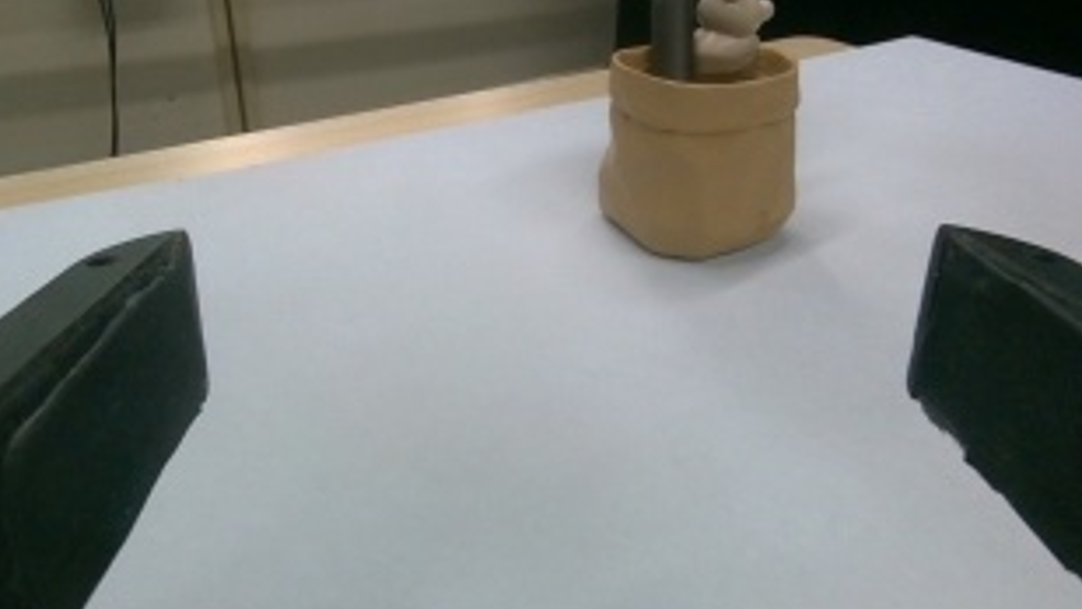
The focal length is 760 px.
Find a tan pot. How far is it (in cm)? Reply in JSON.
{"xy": [698, 162], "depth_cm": 29.7}
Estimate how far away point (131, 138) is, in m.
1.39
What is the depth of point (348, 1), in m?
1.51
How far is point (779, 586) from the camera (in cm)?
18.7
